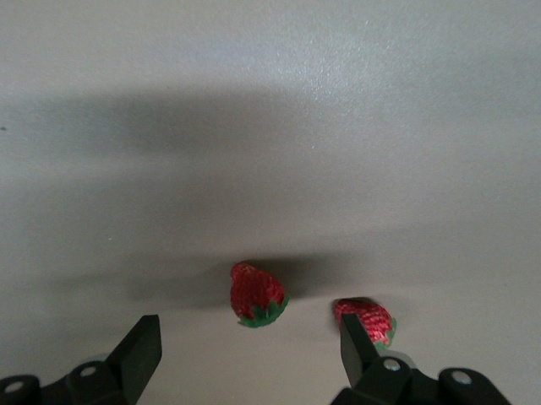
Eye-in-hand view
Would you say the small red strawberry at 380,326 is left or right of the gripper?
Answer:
right
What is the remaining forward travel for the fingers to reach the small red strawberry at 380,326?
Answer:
19 mm
